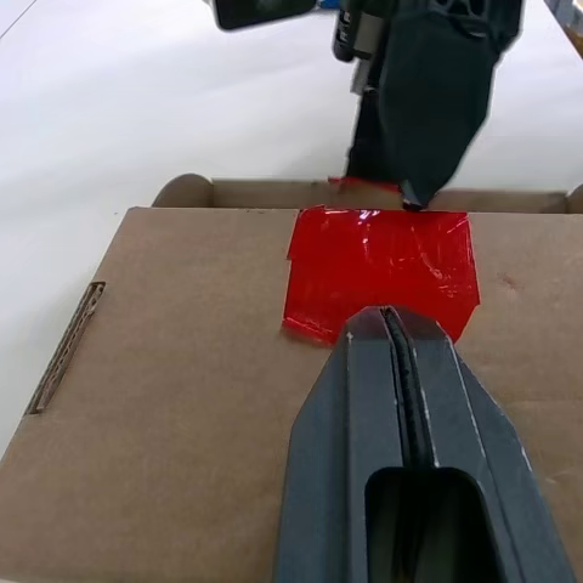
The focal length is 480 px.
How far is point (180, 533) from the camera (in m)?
0.08
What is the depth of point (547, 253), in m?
0.12
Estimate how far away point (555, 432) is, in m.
0.09
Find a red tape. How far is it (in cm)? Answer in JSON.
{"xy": [380, 273], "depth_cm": 11.6}
